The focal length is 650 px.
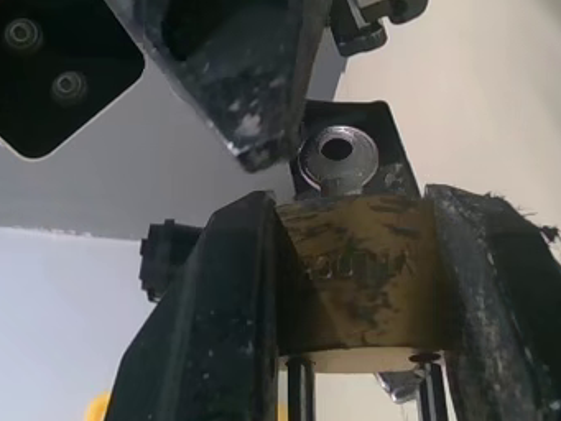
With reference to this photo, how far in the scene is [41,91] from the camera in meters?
0.154

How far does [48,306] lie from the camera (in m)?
0.804

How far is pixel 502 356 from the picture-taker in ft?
0.221

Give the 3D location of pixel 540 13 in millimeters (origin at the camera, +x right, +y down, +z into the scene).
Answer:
(116, -88, 277)

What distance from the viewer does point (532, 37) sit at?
28.2cm

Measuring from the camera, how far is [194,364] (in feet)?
0.210

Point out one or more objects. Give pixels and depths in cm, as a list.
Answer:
- key (338, 153): 12.6 cm
- brass padlock (354, 280): 8.9 cm

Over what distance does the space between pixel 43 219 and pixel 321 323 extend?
2.734 ft

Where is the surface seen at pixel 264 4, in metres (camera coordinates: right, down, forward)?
(-0.002, -0.026, 0.078)

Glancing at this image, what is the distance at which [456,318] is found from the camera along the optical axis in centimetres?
8.5

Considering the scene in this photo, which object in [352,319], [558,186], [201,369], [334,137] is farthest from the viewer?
[558,186]

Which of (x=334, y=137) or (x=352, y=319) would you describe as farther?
(x=334, y=137)

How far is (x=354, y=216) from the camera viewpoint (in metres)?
0.093

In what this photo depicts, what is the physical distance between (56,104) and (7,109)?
1.2cm

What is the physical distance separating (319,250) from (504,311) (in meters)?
0.031

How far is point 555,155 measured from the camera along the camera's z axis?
0.260 m

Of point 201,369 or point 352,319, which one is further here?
point 352,319
